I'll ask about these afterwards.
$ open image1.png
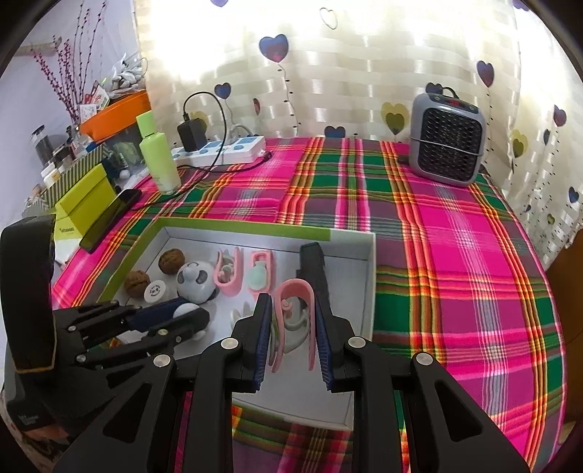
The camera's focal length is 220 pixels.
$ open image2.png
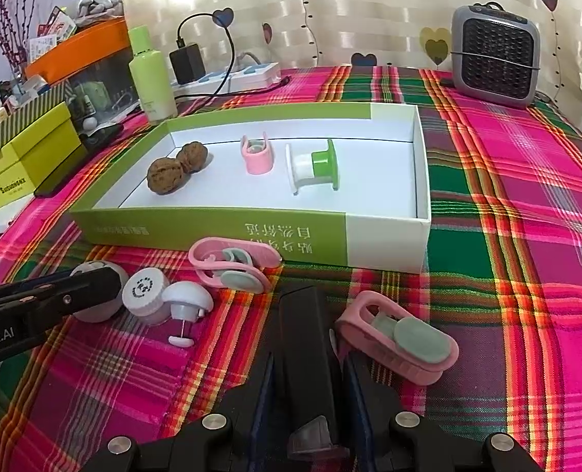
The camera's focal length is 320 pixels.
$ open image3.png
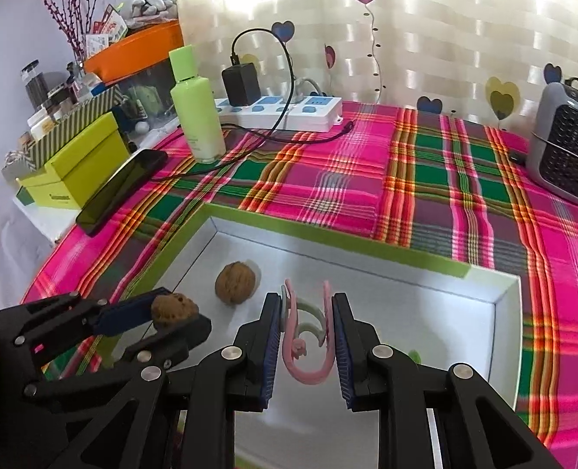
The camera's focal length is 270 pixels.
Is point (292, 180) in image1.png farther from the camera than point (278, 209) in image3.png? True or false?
true
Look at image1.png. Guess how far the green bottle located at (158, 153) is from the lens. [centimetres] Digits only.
30
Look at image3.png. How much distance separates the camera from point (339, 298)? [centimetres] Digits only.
11
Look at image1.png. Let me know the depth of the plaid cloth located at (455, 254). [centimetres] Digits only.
19
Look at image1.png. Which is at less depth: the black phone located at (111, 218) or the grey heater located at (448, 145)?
grey heater
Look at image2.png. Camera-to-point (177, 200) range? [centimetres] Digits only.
24
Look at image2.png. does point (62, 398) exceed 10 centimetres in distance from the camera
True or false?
true
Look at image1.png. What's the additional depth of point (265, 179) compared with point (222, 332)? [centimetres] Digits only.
16
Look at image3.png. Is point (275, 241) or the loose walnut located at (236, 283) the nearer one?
loose walnut located at (236, 283)
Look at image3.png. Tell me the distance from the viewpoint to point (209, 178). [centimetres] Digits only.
30
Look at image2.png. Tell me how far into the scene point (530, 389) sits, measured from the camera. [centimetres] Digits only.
9
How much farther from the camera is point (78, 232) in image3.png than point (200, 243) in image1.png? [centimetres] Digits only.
4
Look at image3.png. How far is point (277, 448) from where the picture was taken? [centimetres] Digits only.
11
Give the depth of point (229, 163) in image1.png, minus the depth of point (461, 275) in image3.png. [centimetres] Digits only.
25
